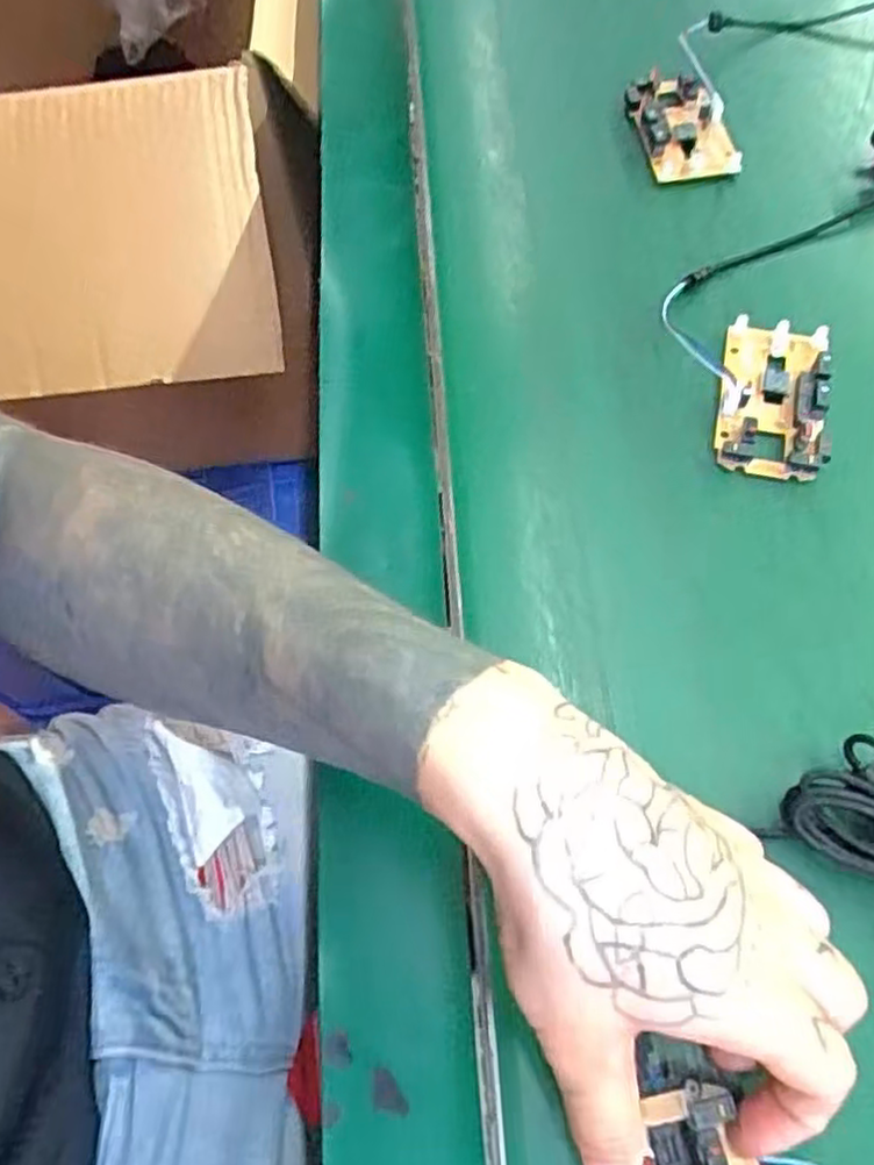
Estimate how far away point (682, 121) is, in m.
0.433
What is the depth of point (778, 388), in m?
0.352
